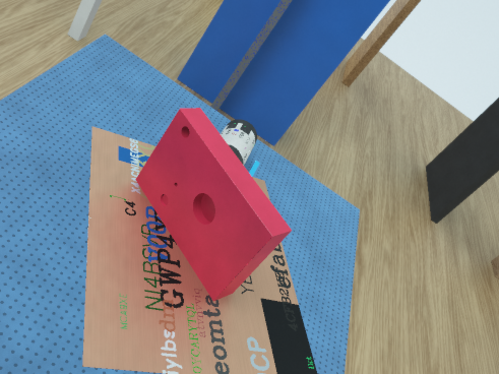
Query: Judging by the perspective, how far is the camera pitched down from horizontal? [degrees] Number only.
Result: 34
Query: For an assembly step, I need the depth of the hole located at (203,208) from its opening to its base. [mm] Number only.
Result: 14
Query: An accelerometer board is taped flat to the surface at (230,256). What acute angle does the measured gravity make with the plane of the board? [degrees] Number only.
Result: 0
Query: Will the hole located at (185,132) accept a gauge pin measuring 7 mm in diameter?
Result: yes
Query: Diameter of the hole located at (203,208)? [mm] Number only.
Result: 40
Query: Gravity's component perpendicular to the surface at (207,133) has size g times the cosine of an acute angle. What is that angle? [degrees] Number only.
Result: 0
